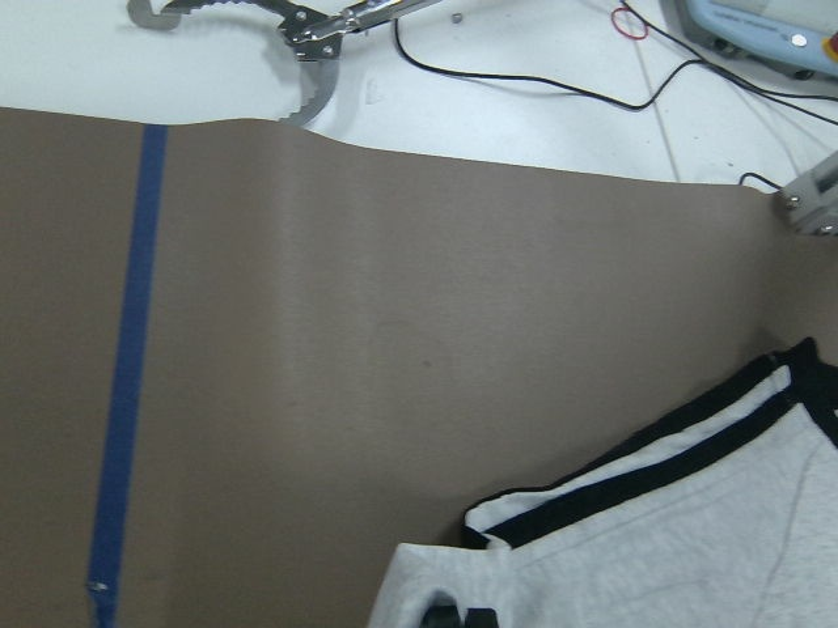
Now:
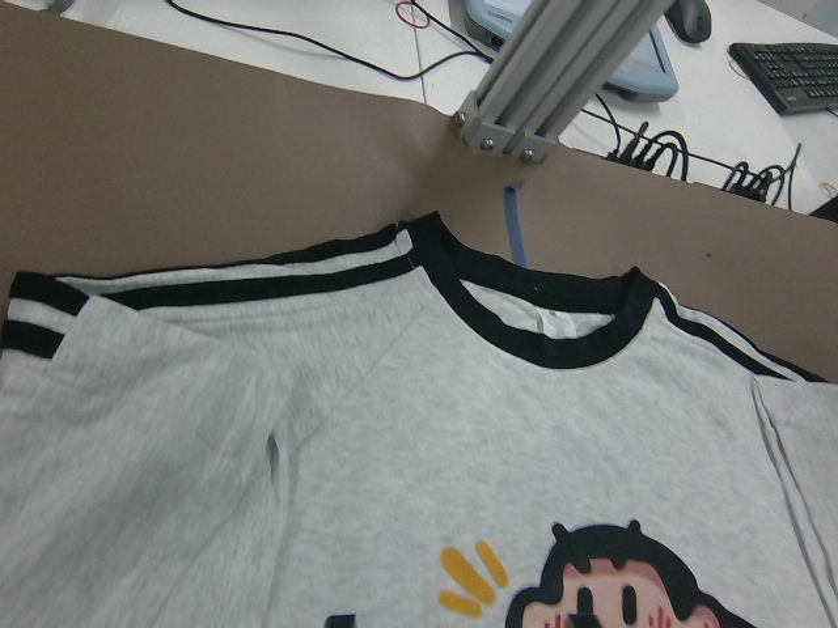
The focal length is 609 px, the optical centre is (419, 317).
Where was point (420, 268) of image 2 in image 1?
[799, 406]
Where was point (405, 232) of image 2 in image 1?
[784, 368]
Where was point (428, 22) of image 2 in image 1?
[646, 31]
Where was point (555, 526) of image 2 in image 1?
out of view
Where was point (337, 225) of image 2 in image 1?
[709, 365]
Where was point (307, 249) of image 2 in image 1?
[691, 402]
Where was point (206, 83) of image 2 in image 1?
[550, 210]
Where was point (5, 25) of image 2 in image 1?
[363, 180]
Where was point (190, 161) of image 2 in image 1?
[565, 316]
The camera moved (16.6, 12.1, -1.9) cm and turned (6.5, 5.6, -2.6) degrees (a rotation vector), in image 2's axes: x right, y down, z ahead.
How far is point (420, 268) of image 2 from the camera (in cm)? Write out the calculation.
Match in image 1: (799, 406)
Lens distortion: small
Without the rotation = (799, 406) rotated by (-6.5, -5.6, 2.6) degrees = (723, 487)
Parallax in x = 723 − 420 = 303 px
Pixels from centre = 723 − 419 = 304 px
Depth = (focal length × move right − pixels from centre × move ahead) ÷ parallax = (609 × 16.6 − 304 × (-1.9)) ÷ 303 = (10109.4 − (-577.6)) ÷ 303 = 10687 ÷ 303 = 35.3 cm
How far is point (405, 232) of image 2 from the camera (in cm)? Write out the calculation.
Match in image 1: (784, 368)
Lens distortion: small
Without the rotation = (784, 368) rotated by (-6.5, -5.6, 2.6) degrees = (709, 449)
Parallax in x = 709 − 405 = 304 px
Pixels from centre = 709 − 419 = 290 px
Depth = (focal length × move right − pixels from centre × move ahead) ÷ parallax = (609 × 16.6 − 290 × (-1.9)) ÷ 304 = (10109.4 − (-551)) ÷ 304 = 10660.4 ÷ 304 = 35.1 cm
